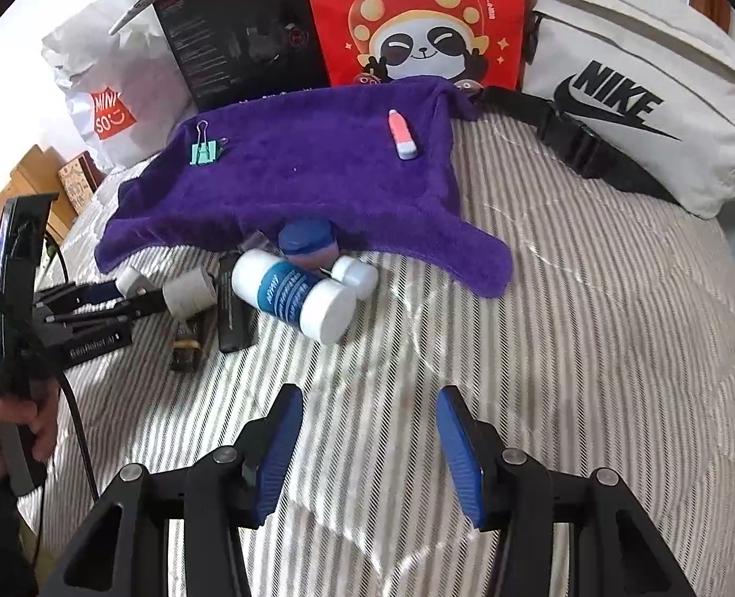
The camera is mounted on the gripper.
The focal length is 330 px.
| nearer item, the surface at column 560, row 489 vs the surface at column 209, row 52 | surface at column 560, row 489 |
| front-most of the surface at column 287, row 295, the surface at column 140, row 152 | surface at column 287, row 295 |
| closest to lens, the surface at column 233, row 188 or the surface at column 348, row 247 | surface at column 348, row 247 |
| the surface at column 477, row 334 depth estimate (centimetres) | 18.4 |
